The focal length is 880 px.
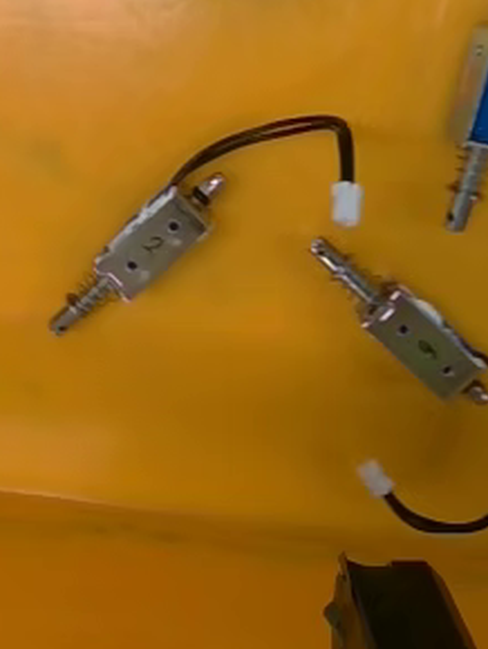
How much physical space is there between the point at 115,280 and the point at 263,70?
0.066m

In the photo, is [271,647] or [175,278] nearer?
[271,647]

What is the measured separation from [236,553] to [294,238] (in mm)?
87

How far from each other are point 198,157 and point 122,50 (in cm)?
3.5

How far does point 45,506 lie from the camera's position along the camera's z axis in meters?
0.257

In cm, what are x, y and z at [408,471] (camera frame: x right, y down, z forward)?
(4.4, 3.9, 25.7)

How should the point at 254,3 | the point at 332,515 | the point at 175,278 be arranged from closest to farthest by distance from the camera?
1. the point at 254,3
2. the point at 175,278
3. the point at 332,515

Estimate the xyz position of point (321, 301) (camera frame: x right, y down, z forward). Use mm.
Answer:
(20, -7, 242)

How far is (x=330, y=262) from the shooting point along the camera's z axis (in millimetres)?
231

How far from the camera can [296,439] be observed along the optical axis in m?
0.255

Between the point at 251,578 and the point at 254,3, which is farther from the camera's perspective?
the point at 251,578

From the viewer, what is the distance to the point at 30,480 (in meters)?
0.260

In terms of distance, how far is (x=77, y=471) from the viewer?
25.9cm

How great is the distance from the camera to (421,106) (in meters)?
0.225

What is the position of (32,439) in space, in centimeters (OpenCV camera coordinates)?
(-6.1, 3.3, 25.6)

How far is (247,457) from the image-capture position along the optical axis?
0.842ft

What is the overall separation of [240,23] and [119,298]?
0.081m

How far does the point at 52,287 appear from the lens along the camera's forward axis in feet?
0.794

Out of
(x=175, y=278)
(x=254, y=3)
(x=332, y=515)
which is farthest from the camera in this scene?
(x=332, y=515)

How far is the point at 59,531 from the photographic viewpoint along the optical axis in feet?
0.818

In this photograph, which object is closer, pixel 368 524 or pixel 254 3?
pixel 254 3

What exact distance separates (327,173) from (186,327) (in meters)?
0.057

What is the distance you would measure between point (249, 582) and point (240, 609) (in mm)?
10
